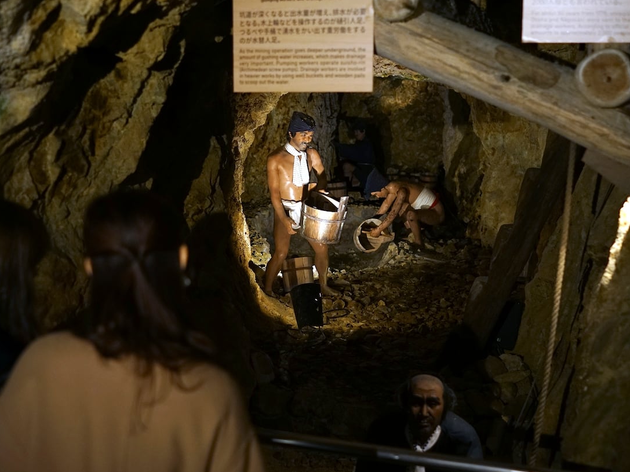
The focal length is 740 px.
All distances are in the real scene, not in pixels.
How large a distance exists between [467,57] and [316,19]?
850 mm

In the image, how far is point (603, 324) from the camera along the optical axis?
15.9 ft

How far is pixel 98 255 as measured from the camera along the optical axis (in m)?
1.85

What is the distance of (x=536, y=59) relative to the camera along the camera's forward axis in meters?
4.06

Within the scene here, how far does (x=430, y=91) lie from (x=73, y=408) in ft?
53.0

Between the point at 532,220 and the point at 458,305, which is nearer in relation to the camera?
the point at 532,220

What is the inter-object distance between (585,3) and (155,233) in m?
2.83

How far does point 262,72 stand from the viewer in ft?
13.5

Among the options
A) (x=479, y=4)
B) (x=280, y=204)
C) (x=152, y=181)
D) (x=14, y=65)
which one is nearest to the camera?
(x=14, y=65)

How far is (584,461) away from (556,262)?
2.59 m

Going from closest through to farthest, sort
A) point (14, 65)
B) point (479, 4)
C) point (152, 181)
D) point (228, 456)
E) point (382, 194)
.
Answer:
point (228, 456), point (14, 65), point (479, 4), point (152, 181), point (382, 194)

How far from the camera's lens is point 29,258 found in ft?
8.07

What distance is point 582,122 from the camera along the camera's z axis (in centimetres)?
401

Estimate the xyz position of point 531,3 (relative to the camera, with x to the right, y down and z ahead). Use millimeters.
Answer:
(1086, -1173, 3819)

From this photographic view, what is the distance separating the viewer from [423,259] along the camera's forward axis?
1158 centimetres

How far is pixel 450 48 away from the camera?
4.11 metres

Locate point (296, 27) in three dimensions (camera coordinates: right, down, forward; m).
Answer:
(-0.10, -1.15, 4.08)

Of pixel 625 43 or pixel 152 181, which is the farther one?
pixel 152 181

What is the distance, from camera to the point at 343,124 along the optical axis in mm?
17858

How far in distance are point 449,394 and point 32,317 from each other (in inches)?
114

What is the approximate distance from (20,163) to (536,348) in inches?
191

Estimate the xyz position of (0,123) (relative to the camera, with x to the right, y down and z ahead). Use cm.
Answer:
(-171, -62, 390)

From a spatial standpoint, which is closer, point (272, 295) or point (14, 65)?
point (14, 65)
